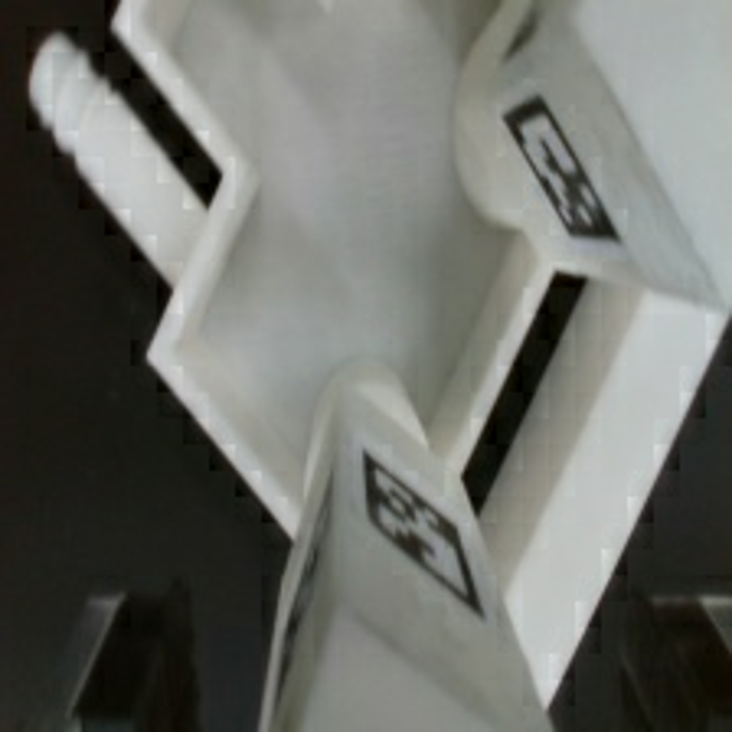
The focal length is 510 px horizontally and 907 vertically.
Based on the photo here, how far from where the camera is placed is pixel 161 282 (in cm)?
14.6

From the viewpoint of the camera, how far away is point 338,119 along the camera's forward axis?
0.467 ft

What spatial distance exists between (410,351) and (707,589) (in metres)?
0.107

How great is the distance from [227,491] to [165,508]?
0.018 m

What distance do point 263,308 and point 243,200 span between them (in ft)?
0.065

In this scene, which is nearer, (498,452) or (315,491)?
(315,491)

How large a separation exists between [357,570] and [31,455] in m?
0.128

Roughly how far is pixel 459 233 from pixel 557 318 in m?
0.033

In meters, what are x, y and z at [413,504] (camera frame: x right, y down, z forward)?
(0.007, 0.014, 0.088)

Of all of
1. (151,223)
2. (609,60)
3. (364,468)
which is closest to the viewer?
(609,60)

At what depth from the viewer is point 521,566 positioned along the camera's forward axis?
131mm

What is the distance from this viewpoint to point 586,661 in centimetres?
16.4

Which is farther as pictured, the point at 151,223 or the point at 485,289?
the point at 485,289

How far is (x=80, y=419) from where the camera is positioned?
148 millimetres

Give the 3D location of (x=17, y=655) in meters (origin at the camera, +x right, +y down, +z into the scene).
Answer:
(-0.105, 0.049, 0.153)

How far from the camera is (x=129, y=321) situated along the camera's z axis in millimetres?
146

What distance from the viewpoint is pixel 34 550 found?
0.493 ft

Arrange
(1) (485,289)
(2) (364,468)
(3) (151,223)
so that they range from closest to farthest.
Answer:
(2) (364,468)
(3) (151,223)
(1) (485,289)

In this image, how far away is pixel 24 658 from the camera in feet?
0.501

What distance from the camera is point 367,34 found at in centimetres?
14.1

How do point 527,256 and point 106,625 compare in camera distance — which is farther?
point 527,256

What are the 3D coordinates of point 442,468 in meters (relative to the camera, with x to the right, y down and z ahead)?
(0.016, 0.014, 0.114)

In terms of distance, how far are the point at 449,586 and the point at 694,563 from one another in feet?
0.421
